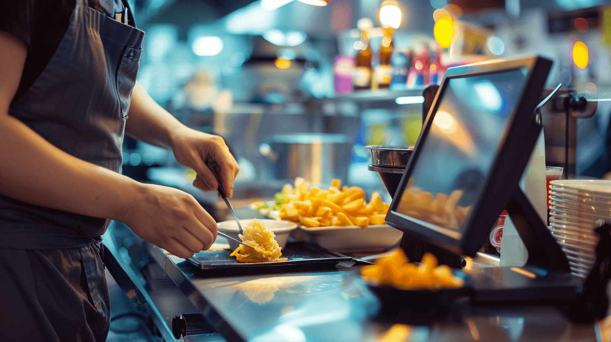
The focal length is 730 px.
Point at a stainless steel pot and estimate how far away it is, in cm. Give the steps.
Position in the image: (308, 156)
Opposite edges: (259, 151), (351, 157)
Apparent span = √((351 - 259)² + (157 - 151)²) = 92 px
Physical span ≈ 36.6 cm
Depth = focal length × physical span / apparent span = 730 × 36.6 / 92 = 290.4 cm
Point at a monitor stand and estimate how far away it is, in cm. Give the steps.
Position in the image: (536, 269)
Opposite edges: (518, 301), (539, 217)
Apparent span = √((539 - 518)² + (301 - 217)²) = 87 px
Physical span ≈ 13.0 cm
Depth = focal length × physical span / apparent span = 730 × 13.0 / 87 = 109.1 cm
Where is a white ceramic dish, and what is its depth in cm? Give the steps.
Position in the image: (351, 237)
Opposite edges: (293, 234), (399, 238)
Apparent span = √((399 - 293)² + (238 - 234)²) = 106 px
Physical span ≈ 20.8 cm
Depth = focal length × physical span / apparent span = 730 × 20.8 / 106 = 143.2 cm
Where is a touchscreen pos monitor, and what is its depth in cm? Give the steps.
Position in the image: (481, 172)
Opposite edges: (472, 65), (492, 298)
Apparent span = √((492 - 472)² + (298 - 65)²) = 234 px
Physical span ≈ 34.7 cm
Depth = focal length × physical span / apparent span = 730 × 34.7 / 234 = 108.3 cm
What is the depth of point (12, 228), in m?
1.164
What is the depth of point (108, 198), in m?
1.101
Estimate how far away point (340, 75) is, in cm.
288.5
